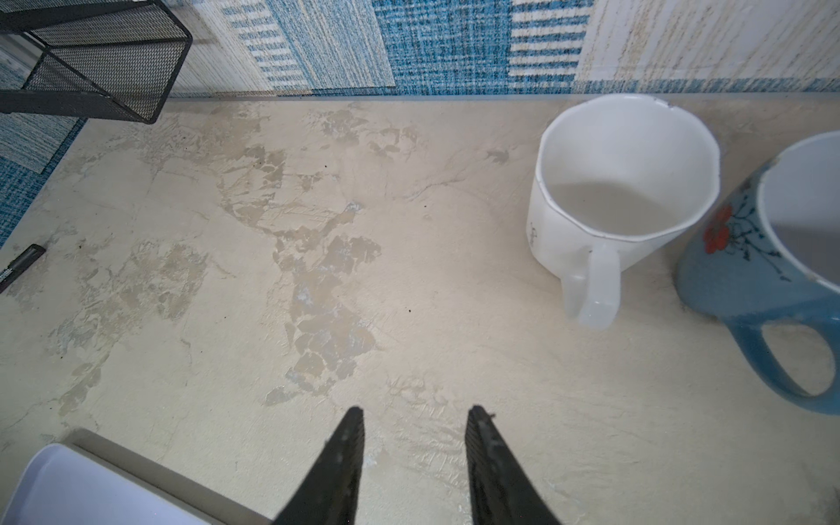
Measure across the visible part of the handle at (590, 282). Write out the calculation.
True span: about 3.8 cm
Edge pixels: (589, 326), (591, 248)
Span in the image = sqrt((591 - 589)^2 + (326 - 248)^2) = 78 px
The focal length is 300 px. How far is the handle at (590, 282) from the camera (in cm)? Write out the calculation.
Distance = focal length * true span / span in the image = 300 * 3.8 / 78 = 14.6 cm
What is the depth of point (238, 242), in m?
0.347
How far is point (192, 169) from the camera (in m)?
0.413
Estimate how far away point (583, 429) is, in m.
0.211
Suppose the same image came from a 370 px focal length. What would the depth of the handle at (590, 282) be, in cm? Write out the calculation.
Distance = focal length * true span / span in the image = 370 * 3.8 / 78 = 18.0 cm
